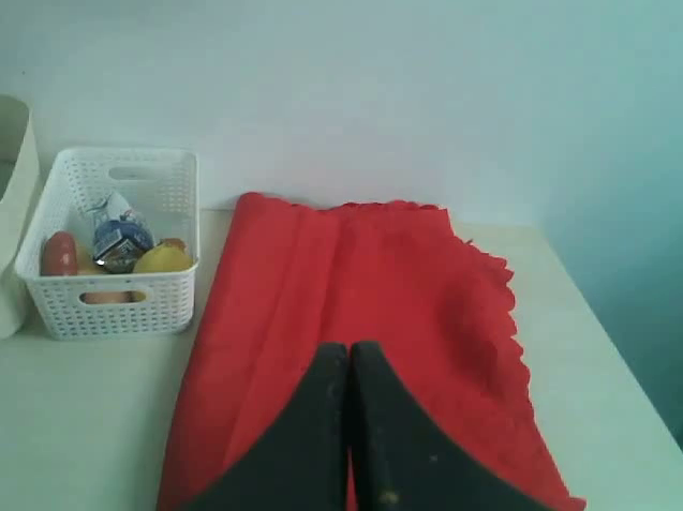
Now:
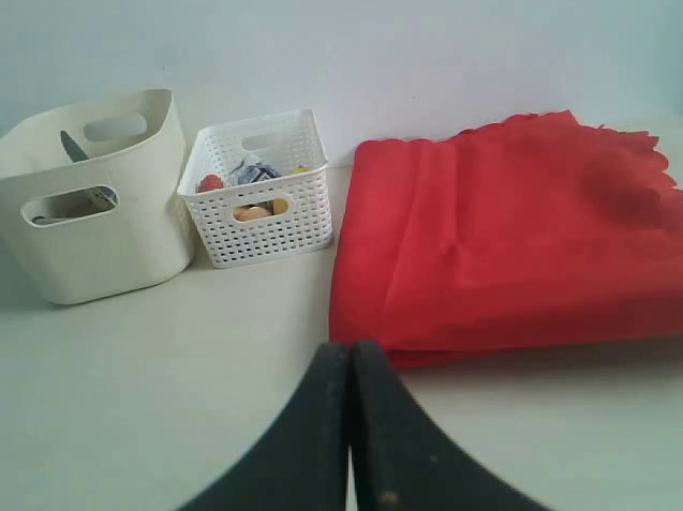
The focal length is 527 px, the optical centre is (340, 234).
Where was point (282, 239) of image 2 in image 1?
[134, 322]
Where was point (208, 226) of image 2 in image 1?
[48, 305]
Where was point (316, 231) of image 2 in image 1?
[174, 319]
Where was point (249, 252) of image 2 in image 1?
[93, 330]
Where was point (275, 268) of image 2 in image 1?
[120, 354]
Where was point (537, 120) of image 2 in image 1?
[416, 213]
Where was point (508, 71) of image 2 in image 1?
[402, 161]
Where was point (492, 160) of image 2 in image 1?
[368, 251]
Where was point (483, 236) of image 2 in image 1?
hidden
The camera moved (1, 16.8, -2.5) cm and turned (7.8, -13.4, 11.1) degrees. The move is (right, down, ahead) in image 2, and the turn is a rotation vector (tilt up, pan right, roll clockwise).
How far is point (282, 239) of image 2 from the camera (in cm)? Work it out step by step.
Same point in image 1: (134, 322)
Lens distortion: small
Corrected for the turn = (134, 322) rotated by (-7.8, 13.4, -11.1) degrees = (288, 417)
Shift in y = 417 - 239 = 178 px
Pixels from centre = 417 - 234 = 183 px
Depth = (focal length * move down - pixels from centre * move ahead) / shift = (527 * 16.8 - 183 * (-2.5)) / 178 = (8853.6 - (-457.5)) / 178 = 9311.1 / 178 = 52.3 cm
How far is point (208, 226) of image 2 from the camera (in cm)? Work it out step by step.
Same point in image 1: (48, 305)
Lens distortion: small
Corrected for the turn = (48, 305) rotated by (-7.8, 13.4, -11.1) degrees = (210, 411)
Shift in y = 411 - 226 = 185 px
Pixels from centre = 411 - 234 = 177 px
Depth = (focal length * move down - pixels from centre * move ahead) / shift = (527 * 16.8 - 177 * (-2.5)) / 185 = (8853.6 - (-442.5)) / 185 = 9296.1 / 185 = 50.2 cm
